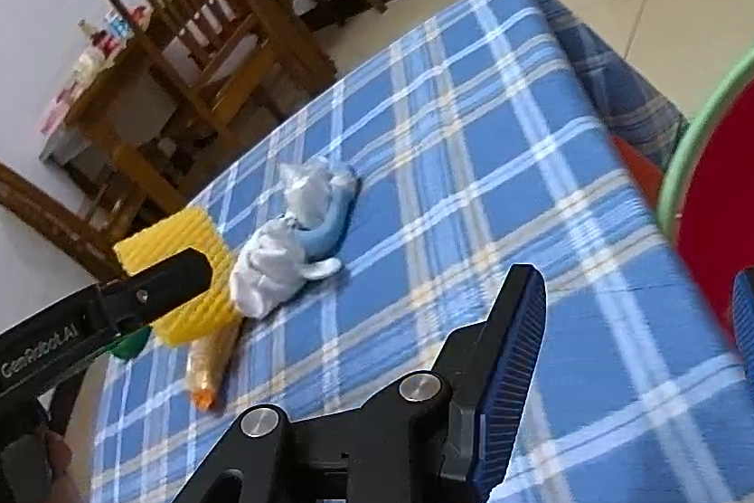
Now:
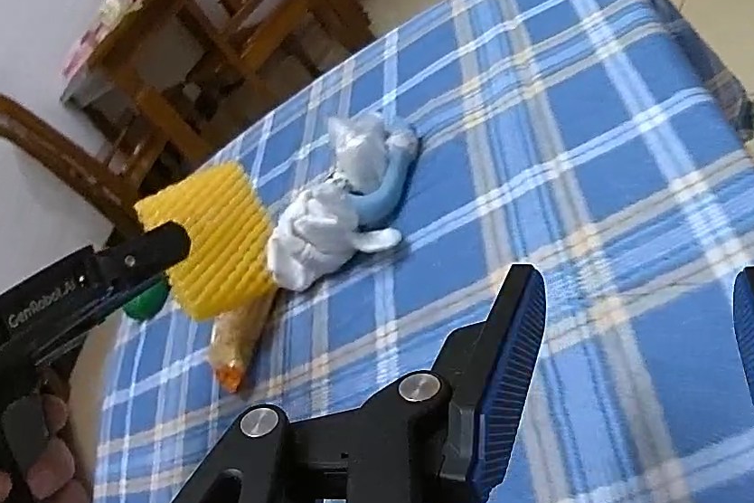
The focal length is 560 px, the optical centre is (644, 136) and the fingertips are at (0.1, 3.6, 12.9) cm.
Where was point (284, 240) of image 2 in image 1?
[243, 272]
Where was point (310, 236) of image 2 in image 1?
[264, 267]
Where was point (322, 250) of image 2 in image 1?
[275, 280]
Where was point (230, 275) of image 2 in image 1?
[198, 306]
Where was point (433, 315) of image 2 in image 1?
[365, 331]
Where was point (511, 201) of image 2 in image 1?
[430, 228]
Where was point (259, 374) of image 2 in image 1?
[229, 394]
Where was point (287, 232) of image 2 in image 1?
[245, 266]
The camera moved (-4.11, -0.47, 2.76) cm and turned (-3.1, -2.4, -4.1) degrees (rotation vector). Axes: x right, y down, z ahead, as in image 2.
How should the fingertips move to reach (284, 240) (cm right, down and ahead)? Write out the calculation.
Same point in image 1: (243, 272)
Lens distortion: too large to triangulate
Depth ≈ 23.9 cm
Right of the camera ≈ -18.4 cm
Down from the camera ≈ 5.3 cm
From the fingertips = (right, down, depth) − fingertips = (-18.4, 5.3, 23.9) − (0.1, 3.6, 12.9) = (-18.5, 1.7, 11.0) cm
Between the fingers? no
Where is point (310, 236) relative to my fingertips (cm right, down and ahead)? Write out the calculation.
Same point in image 1: (264, 267)
Lens distortion: too large to triangulate
Depth ≈ 23.5 cm
Right of the camera ≈ -16.3 cm
Down from the camera ≈ 4.9 cm
From the fingertips = (right, down, depth) − fingertips = (-16.3, 4.9, 23.5) − (0.1, 3.6, 12.9) = (-16.4, 1.3, 10.6) cm
Between the fingers? no
